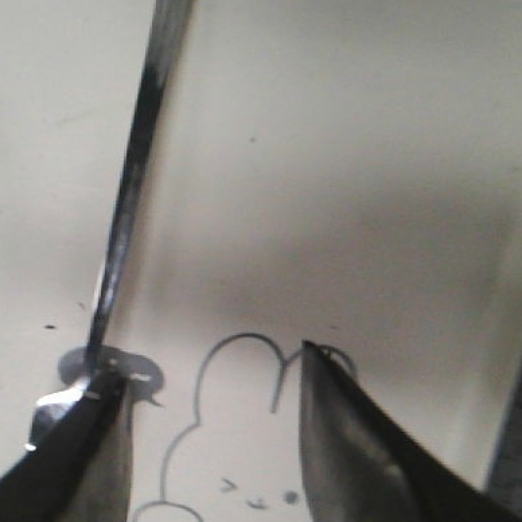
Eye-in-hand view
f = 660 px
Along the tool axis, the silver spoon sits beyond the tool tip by 0.09 m.
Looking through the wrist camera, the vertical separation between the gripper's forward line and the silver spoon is 0.06 m up.
